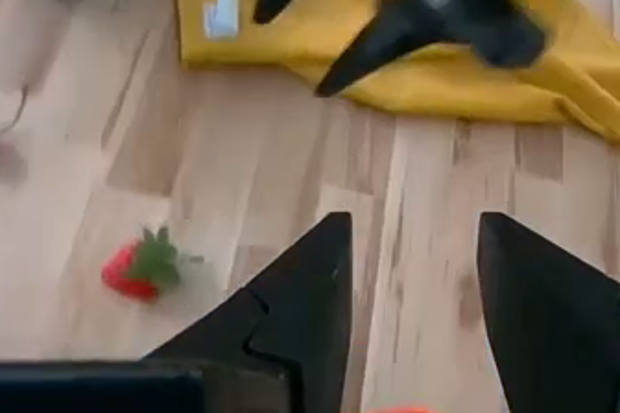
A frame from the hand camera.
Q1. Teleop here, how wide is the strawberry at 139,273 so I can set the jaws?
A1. I'd put it at 1.4 in.

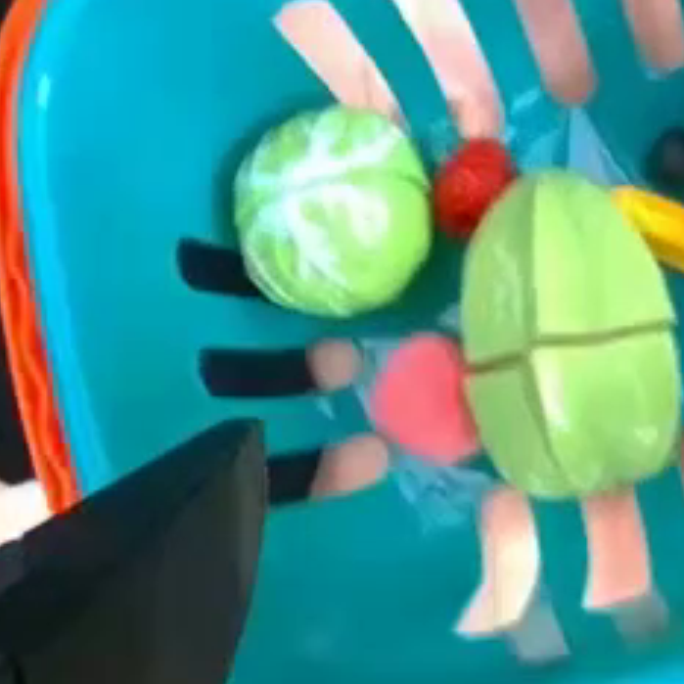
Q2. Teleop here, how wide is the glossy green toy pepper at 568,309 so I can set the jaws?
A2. I'd put it at 1.9 in.

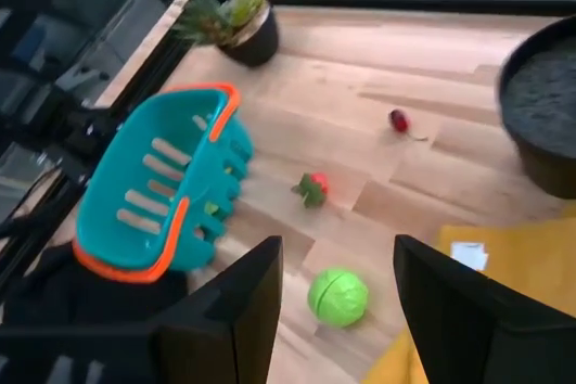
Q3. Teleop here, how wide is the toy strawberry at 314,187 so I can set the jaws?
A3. I'd put it at 1.4 in.

